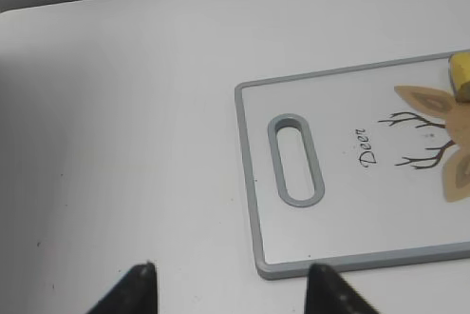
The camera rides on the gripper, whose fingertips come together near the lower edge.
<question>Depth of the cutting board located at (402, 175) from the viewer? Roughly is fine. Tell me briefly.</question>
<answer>Estimated at 40 cm.</answer>
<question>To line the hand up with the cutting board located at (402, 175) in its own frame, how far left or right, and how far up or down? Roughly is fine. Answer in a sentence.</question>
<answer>It's 15 cm to the right and 7 cm down in the gripper's frame.</answer>
